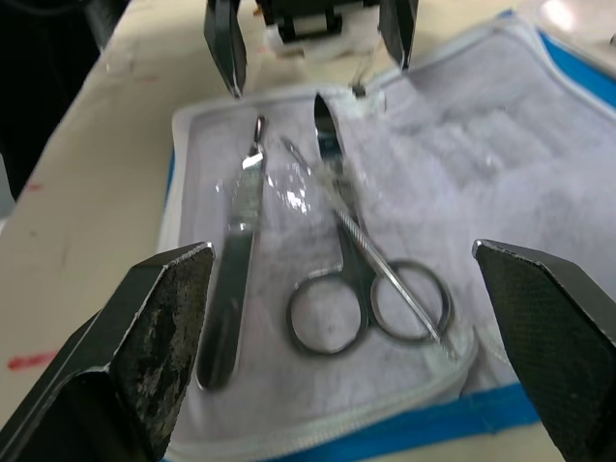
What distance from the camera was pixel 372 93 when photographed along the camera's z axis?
7.27 inches

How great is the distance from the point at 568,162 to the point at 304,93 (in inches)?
4.96

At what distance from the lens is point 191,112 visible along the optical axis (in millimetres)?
192

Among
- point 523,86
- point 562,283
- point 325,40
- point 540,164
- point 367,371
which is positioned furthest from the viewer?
point 325,40

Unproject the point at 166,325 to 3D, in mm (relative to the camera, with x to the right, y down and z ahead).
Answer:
(-26, 18, 70)

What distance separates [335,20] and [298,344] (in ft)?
0.661

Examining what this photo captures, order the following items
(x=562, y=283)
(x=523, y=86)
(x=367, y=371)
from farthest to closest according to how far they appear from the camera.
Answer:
(x=523, y=86) > (x=367, y=371) > (x=562, y=283)

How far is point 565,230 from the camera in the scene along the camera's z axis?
108 millimetres

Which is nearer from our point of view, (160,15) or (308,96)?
(308,96)

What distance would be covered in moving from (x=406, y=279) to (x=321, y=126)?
3.53 inches

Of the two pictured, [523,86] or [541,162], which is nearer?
[541,162]

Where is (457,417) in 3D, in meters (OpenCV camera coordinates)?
(0.034, 0.042, 0.084)

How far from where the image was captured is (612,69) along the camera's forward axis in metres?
0.175

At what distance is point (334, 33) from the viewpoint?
23.0 centimetres

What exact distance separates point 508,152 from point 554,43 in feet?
0.387

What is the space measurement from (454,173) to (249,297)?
3.26 inches

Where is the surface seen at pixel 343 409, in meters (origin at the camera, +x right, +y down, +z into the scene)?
(0.008, 0.041, 0.087)

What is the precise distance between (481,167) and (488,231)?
1.14 inches

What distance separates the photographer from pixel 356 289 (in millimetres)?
109

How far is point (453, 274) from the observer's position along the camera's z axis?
4.27 inches

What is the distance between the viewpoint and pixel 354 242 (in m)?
0.121

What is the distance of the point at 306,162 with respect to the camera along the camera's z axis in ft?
0.504

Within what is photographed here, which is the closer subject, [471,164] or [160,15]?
[471,164]
